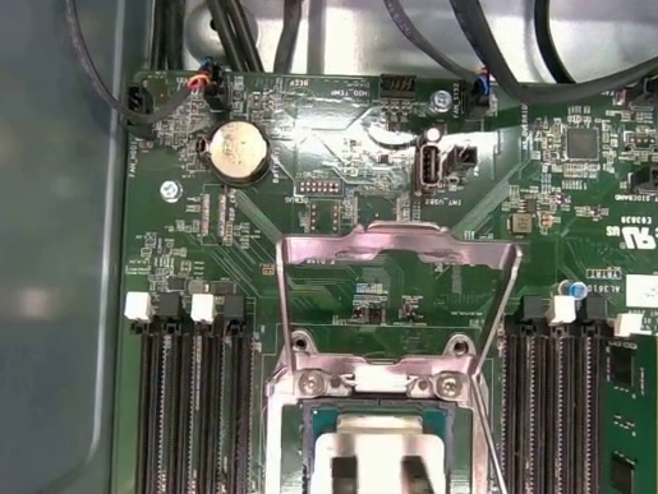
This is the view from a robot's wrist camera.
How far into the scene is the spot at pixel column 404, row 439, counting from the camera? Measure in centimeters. In camera coordinates, the spot at pixel column 404, row 439 has a depth of 16 cm.
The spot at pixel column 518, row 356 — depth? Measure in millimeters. Looking through the camera, the spot at pixel column 518, row 356 is about 170 mm away.
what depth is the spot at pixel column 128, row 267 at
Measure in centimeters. The camera sees the spot at pixel column 128, row 267 at a depth of 18 cm.
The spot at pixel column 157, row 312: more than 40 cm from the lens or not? no
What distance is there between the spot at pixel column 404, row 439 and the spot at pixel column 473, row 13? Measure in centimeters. The spot at pixel column 404, row 439 and the spot at pixel column 473, row 13 are 13 cm apart.
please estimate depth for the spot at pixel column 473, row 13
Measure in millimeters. In camera coordinates, the spot at pixel column 473, row 13 has a depth of 134 mm.
